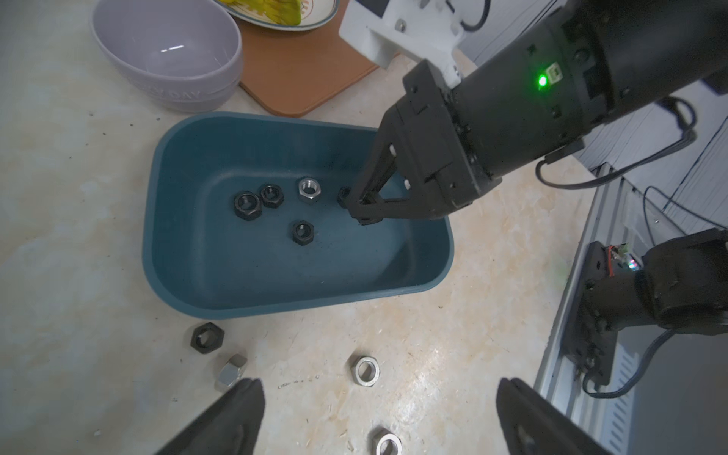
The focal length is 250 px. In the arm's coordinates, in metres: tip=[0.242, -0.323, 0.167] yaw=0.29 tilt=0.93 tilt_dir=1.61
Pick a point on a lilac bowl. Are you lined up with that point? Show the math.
Lilac bowl: at (173, 44)
Going straight down, the gripper lands at: (319, 371)
Offset right in the picture ≈ -0.180 m
Offset up in the picture ≈ 0.292 m
Picture right, in the arm's axes = (cos(yaw), sin(yaw)) = (cos(0.29), sin(0.29)) = (0.958, 0.286)
Picture up, in the arm's axes = (-sin(yaw), cos(yaw)) = (-0.286, 0.958)
Move = offset right * picture right + offset up * picture up = -0.180 * (0.958, 0.286) + 0.292 * (-0.286, 0.958) = (-0.256, 0.228) m
New position = tip + move = (0.242, -0.323) + (-0.256, 0.228) = (-0.014, -0.095) m
Distance to move = sqrt((-0.256)^2 + 0.228^2) = 0.343 m
Lined up (within 0.02 m)? 0.343 >= 0.02, so no
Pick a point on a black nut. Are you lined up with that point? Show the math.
Black nut: at (208, 335)
Going straight down, the gripper lands at: (319, 371)
Offset right in the picture ≈ -0.094 m
Offset up in the picture ≈ 0.026 m
Picture right, in the arm's axes = (cos(yaw), sin(yaw)) = (cos(0.29), sin(0.29)) = (0.958, 0.286)
Picture up, in the arm's axes = (-sin(yaw), cos(yaw)) = (-0.286, 0.958)
Move = offset right * picture right + offset up * picture up = -0.094 * (0.958, 0.286) + 0.026 * (-0.286, 0.958) = (-0.097, -0.002) m
New position = tip + move = (0.242, -0.323) + (-0.097, -0.002) = (0.145, -0.325) m
Distance to move = sqrt((-0.097)^2 + (-0.002)^2) = 0.097 m
Lined up (within 0.02 m)? 0.097 >= 0.02, so no
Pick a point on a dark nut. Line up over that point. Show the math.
Dark nut: at (271, 192)
Going straight down, the gripper lands at: (319, 371)
Offset right in the picture ≈ -0.063 m
Offset up in the picture ≈ 0.159 m
Picture right, in the arm's axes = (cos(yaw), sin(yaw)) = (cos(0.29), sin(0.29)) = (0.958, 0.286)
Picture up, in the arm's axes = (-sin(yaw), cos(yaw)) = (-0.286, 0.958)
Move = offset right * picture right + offset up * picture up = -0.063 * (0.958, 0.286) + 0.159 * (-0.286, 0.958) = (-0.106, 0.134) m
New position = tip + move = (0.242, -0.323) + (-0.106, 0.134) = (0.136, -0.189) m
Distance to move = sqrt((-0.106)^2 + 0.134^2) = 0.171 m
Lined up before the move (within 0.02 m)? 0.171 >= 0.02, so no
